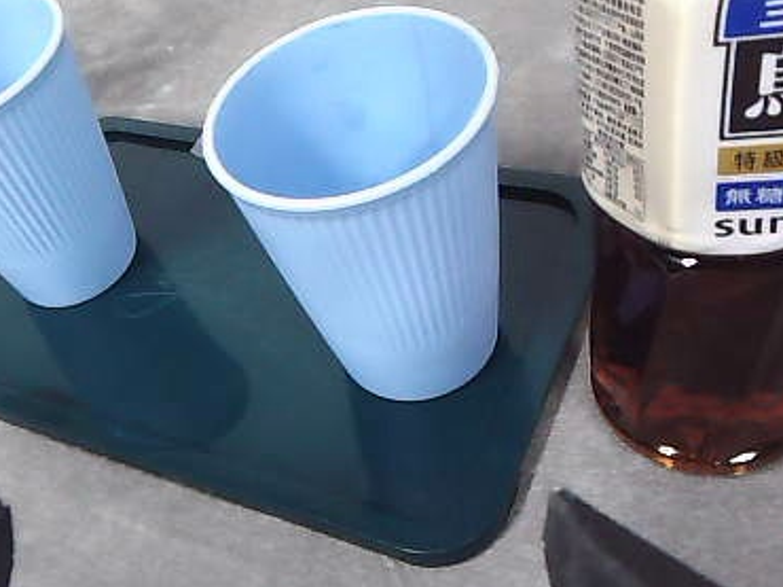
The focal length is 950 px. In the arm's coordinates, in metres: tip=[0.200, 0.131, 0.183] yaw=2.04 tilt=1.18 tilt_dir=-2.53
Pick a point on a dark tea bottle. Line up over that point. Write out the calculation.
Dark tea bottle: pixel (737, 111)
Spot straight below the gripper: below the image
Gap right in the image: about 0.083 m
Gap up in the image: about 0.088 m
Image right, in the arm's axes = (cos(yaw), sin(yaw)) = (cos(2.04), sin(2.04)) = (-0.452, 0.892)
Image up, in the arm's axes = (-sin(yaw), cos(yaw)) = (-0.892, -0.452)
Move = gap right * image right + gap up * image up = 0.083 * (-0.452, 0.892) + 0.088 * (-0.892, -0.452) = (-0.116, 0.034) m
Goal = tip + move = (0.200, 0.131) + (-0.116, 0.034) = (0.084, 0.165) m
Distance to move = sqrt((-0.116)^2 + 0.034^2) = 0.121 m
Lined up already (within 0.02 m)? 0.121 >= 0.02, so no
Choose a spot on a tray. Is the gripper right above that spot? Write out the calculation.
Tray: pixel (221, 407)
Spot straight below the gripper: below the image
Gap right in the image: about -0.071 m
Gap up in the image: about 0.145 m
Image right, in the arm's axes = (cos(yaw), sin(yaw)) = (cos(2.04), sin(2.04)) = (-0.452, 0.892)
Image up, in the arm's axes = (-sin(yaw), cos(yaw)) = (-0.892, -0.452)
Move = gap right * image right + gap up * image up = -0.071 * (-0.452, 0.892) + 0.145 * (-0.892, -0.452) = (-0.097, -0.129) m
Goal = tip + move = (0.200, 0.131) + (-0.097, -0.129) = (0.103, 0.002) m
Distance to move = sqrt((-0.097)^2 + (-0.129)^2) = 0.161 m
Lined up (within 0.02 m)? 0.161 >= 0.02, so no
